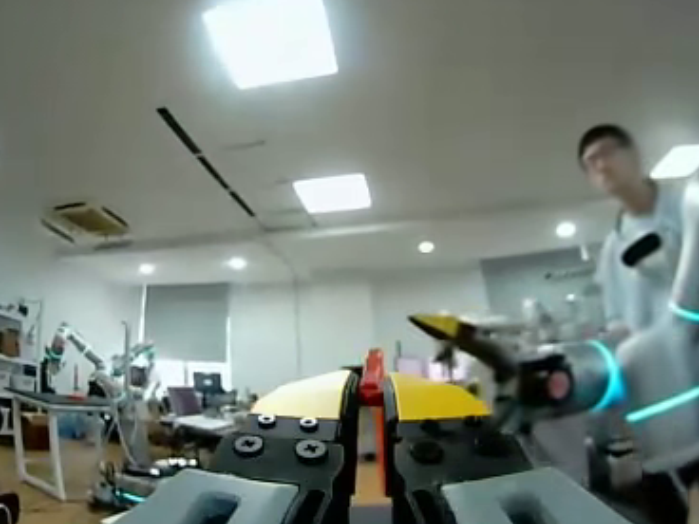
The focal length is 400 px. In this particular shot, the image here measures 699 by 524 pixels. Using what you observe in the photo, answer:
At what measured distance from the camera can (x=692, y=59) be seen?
67.92 inches

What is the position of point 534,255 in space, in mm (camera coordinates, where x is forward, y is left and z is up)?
(4925, -2429, 33)

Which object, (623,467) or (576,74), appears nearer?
(623,467)

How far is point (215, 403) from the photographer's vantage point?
4656 mm

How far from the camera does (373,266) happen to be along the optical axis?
5.212 m

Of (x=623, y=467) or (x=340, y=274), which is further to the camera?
(x=340, y=274)

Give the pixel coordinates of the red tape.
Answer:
(369, 388)

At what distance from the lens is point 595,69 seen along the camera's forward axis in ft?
6.455

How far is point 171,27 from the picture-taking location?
1.609 meters

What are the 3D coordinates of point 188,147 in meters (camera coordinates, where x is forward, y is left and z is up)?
(2.659, 1.171, 0.791)

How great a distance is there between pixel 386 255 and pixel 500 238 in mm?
1383

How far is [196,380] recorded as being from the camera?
5303 mm

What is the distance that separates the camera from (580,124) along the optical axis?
256.9 cm

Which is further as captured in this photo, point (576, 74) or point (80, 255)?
point (80, 255)

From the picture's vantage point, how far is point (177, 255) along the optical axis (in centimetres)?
452.6

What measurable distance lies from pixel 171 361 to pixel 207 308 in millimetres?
1020

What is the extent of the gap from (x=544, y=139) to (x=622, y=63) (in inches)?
37.96

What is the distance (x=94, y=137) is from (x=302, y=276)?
337.0 cm
